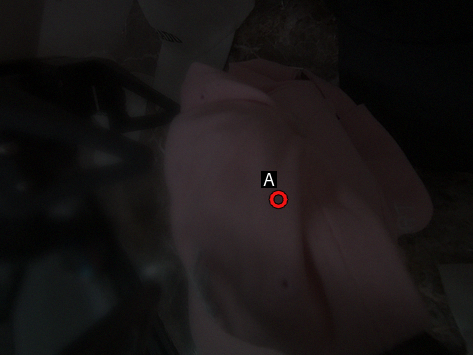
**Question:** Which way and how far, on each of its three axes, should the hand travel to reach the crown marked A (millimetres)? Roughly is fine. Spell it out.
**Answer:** right eight millimetres, up forty-eight millimetres, back zero millimetres

